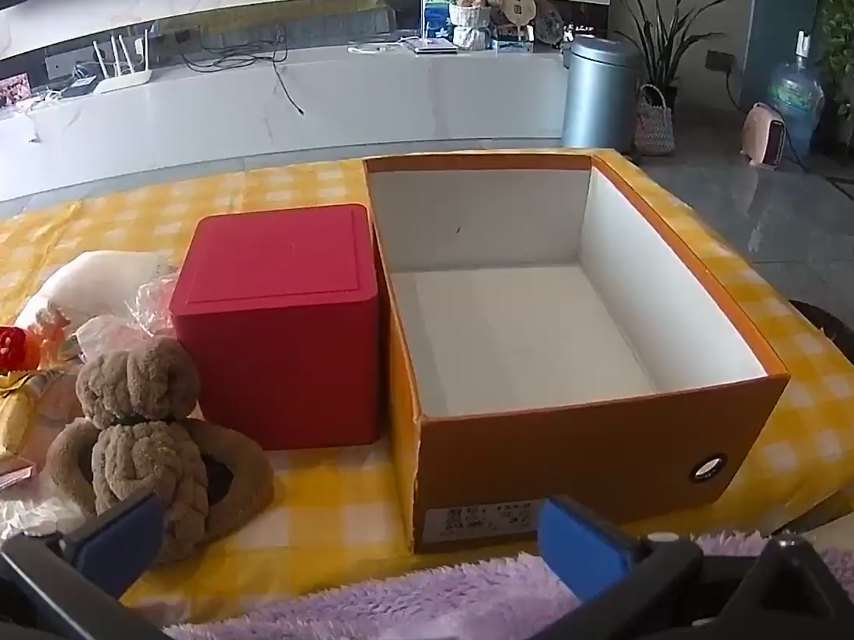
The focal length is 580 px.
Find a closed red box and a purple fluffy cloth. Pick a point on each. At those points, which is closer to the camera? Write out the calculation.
Closed red box: at (285, 327), depth ~ 31.6 cm
Purple fluffy cloth: at (402, 606), depth ~ 25.3 cm
Compare the depths: 25.3 < 31.6
Closer: purple fluffy cloth
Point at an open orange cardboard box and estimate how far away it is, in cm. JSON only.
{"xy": [596, 451], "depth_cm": 26.5}
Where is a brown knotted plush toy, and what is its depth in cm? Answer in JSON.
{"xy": [153, 436], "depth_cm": 30.6}
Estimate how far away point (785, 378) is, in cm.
25.1
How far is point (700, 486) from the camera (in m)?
0.30
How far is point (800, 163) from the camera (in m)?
1.81
